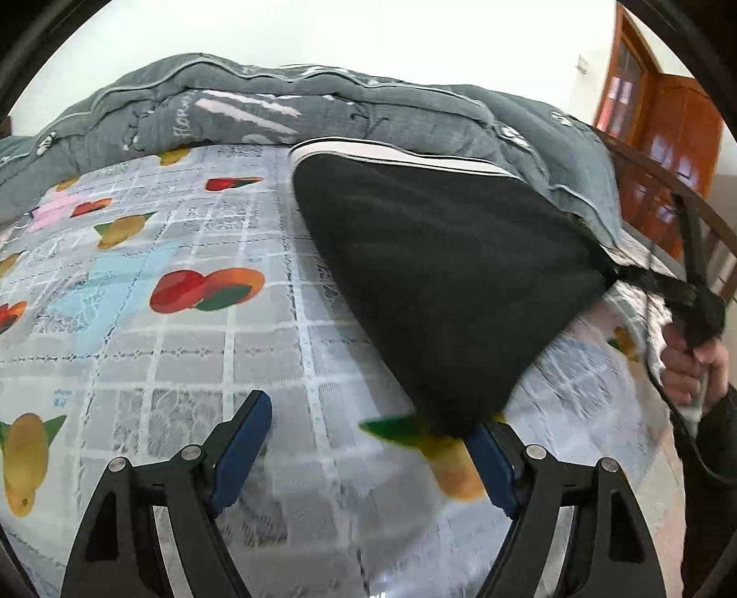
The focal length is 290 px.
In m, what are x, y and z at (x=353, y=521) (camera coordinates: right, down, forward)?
(-0.006, 0.087, 0.086)

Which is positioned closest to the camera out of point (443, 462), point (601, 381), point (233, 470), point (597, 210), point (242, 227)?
point (233, 470)

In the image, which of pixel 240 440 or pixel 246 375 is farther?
pixel 246 375

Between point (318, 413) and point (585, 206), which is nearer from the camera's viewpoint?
point (318, 413)

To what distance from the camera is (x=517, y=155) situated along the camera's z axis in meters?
0.515

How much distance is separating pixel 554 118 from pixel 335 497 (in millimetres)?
875

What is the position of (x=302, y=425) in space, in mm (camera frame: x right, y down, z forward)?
(-29, 55, 113)

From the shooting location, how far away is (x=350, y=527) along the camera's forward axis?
84mm

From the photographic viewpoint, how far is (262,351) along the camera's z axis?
14.0cm

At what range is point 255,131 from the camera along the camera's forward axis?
37.3 centimetres

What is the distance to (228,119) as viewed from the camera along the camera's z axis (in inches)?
13.52

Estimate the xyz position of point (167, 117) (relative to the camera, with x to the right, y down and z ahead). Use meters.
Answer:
(-0.328, -0.312, 0.311)

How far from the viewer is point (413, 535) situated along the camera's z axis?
8.5 centimetres

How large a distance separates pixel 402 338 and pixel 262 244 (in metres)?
0.151

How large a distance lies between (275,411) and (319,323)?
6.0cm

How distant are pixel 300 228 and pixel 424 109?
1.235ft

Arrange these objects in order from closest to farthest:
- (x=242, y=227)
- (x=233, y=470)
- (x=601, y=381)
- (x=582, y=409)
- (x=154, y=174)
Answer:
(x=233, y=470) < (x=582, y=409) < (x=601, y=381) < (x=242, y=227) < (x=154, y=174)

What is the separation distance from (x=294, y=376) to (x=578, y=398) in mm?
189

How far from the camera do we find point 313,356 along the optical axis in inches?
5.67

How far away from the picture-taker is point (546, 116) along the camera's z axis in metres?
0.531

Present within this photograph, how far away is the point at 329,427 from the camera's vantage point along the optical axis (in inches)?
4.55

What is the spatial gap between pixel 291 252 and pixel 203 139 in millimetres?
350

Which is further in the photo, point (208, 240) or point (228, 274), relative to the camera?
point (208, 240)
